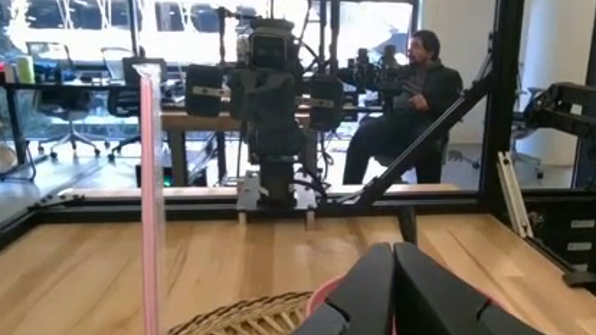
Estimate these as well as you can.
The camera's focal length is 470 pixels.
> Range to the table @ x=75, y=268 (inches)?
23.5 inches
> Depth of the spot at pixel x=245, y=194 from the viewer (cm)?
77.5 centimeters
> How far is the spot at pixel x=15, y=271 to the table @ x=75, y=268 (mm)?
67 millimeters
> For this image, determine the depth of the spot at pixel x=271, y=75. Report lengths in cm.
57.1 centimeters
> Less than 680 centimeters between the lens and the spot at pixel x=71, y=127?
yes
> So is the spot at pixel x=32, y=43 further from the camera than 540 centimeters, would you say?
no
